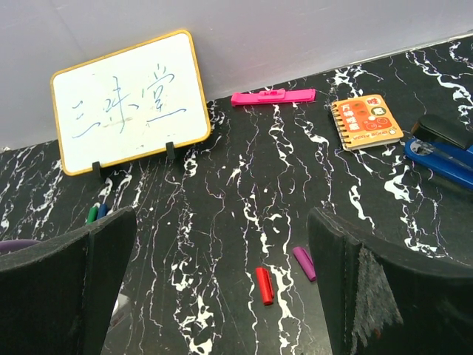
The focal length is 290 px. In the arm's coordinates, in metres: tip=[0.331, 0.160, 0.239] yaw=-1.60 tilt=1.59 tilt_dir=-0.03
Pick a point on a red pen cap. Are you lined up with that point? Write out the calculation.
Red pen cap: pixel (263, 275)
Spot straight below the gripper: (292, 323)
Offset right in the image ≈ -0.026 m
Offset up in the image ≈ 0.052 m
Image right, in the arm's axes = (cos(yaw), sin(yaw)) = (cos(-1.60), sin(-1.60)) = (-0.029, -1.000)
Image up, in the arm's axes = (-sin(yaw), cos(yaw)) = (1.000, -0.029)
Move = offset right × image right + offset up × image up = -0.026 × (-0.029, -1.000) + 0.052 × (1.000, -0.029) = (0.053, 0.024) m
Goal = tip + move = (0.331, 0.160) + (0.053, 0.024) = (0.384, 0.184) m
Length of the move = √(0.053² + 0.024²) = 0.058 m
Lined up (within 0.02 m)? 0.058 ≥ 0.02, so no
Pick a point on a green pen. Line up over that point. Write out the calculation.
Green pen: pixel (92, 214)
Spot straight below the gripper: (292, 323)
Offset right in the image ≈ -0.309 m
Offset up in the image ≈ 0.195 m
Image right, in the arm's axes = (cos(yaw), sin(yaw)) = (cos(-1.60), sin(-1.60)) = (-0.029, -1.000)
Image up, in the arm's axes = (-sin(yaw), cos(yaw)) = (1.000, -0.029)
Move = offset right × image right + offset up × image up = -0.309 × (-0.029, -1.000) + 0.195 × (1.000, -0.029) = (0.204, 0.303) m
Goal = tip + move = (0.331, 0.160) + (0.204, 0.303) = (0.535, 0.463) m
Length of the move = √(0.204² + 0.303²) = 0.365 m
Lined up to begin with (within 0.02 m)? 0.365 ≥ 0.02, so no
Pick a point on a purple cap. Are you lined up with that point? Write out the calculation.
Purple cap: pixel (304, 259)
Spot straight below the gripper: (292, 323)
Offset right in the image ≈ 0.026 m
Offset up in the image ≈ 0.065 m
Image right, in the arm's axes = (cos(yaw), sin(yaw)) = (cos(-1.60), sin(-1.60)) = (-0.029, -1.000)
Image up, in the arm's axes = (-sin(yaw), cos(yaw)) = (1.000, -0.029)
Move = offset right × image right + offset up × image up = 0.026 × (-0.029, -1.000) + 0.065 × (1.000, -0.029) = (0.064, -0.028) m
Goal = tip + move = (0.331, 0.160) + (0.064, -0.028) = (0.395, 0.132) m
Length of the move = √(0.064² + (-0.028)²) = 0.070 m
Lined up (within 0.02 m)? 0.070 ≥ 0.02, so no
